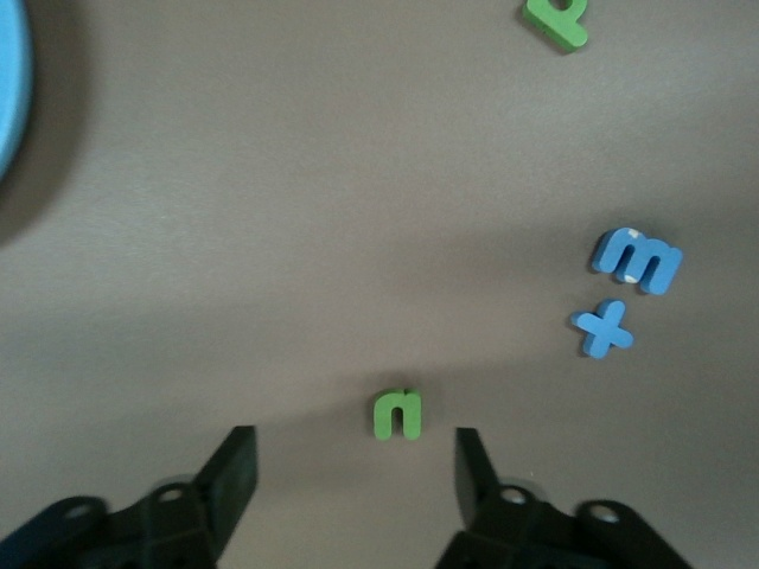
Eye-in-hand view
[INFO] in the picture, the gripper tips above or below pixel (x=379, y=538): above
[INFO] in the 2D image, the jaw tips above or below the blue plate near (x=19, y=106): below
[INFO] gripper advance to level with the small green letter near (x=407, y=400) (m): 0.063
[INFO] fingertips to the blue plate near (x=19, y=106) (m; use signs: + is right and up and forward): [-0.139, +0.135, +0.035]
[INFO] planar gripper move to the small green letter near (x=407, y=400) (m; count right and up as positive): [+0.022, +0.002]
